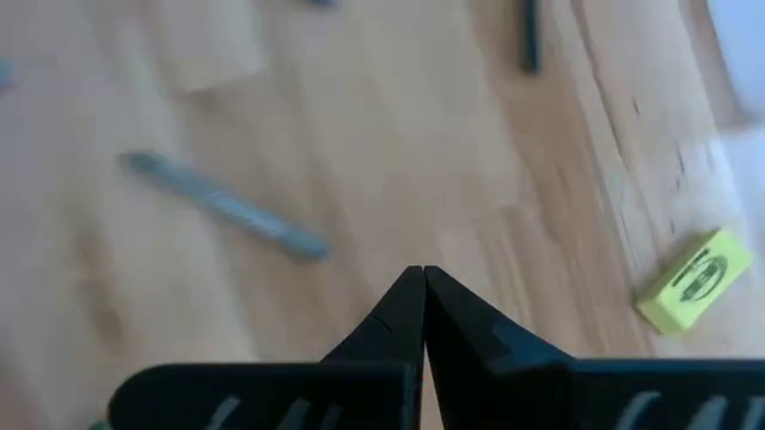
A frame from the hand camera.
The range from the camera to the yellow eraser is 16.5 cm.
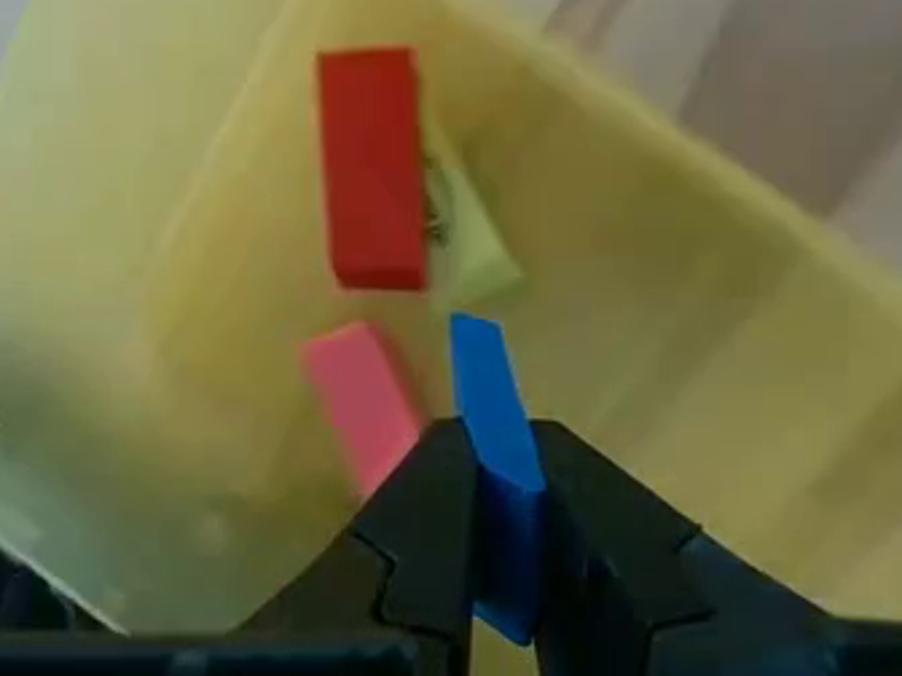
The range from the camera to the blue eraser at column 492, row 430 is 9.9 cm.
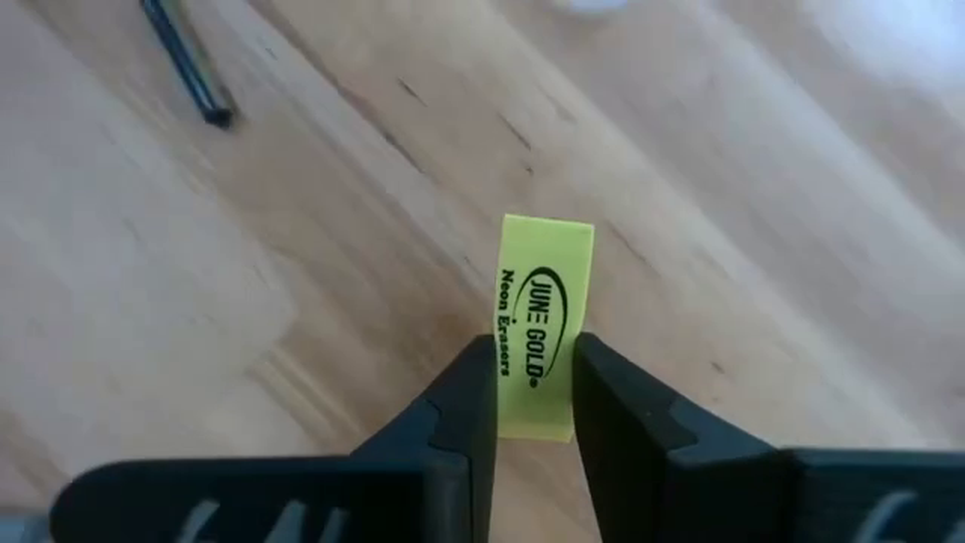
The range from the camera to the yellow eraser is 10.3 cm.
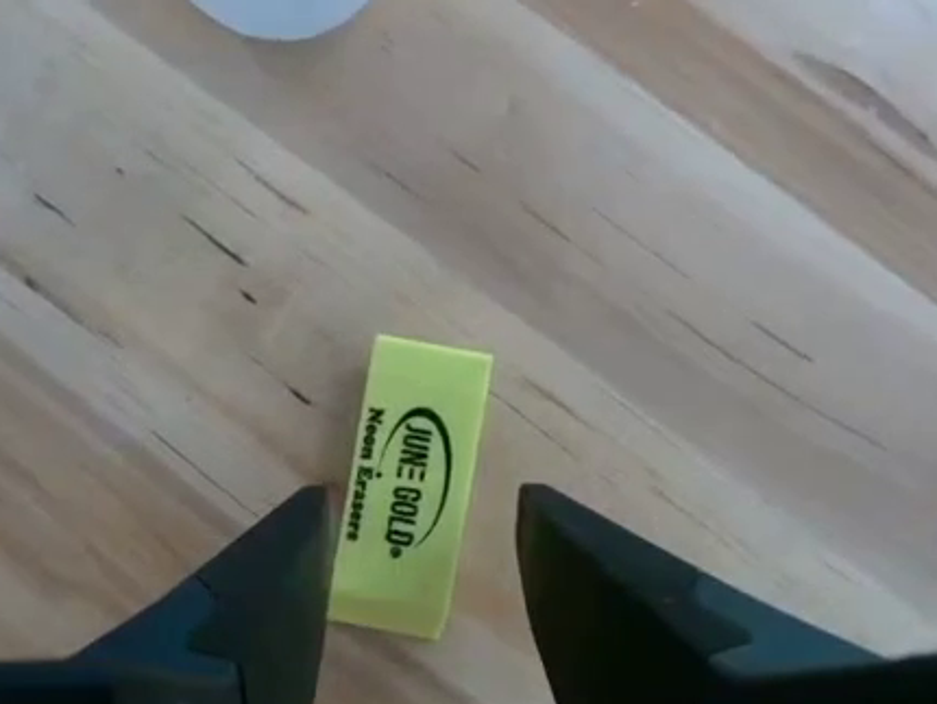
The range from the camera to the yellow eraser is 11.5 cm.
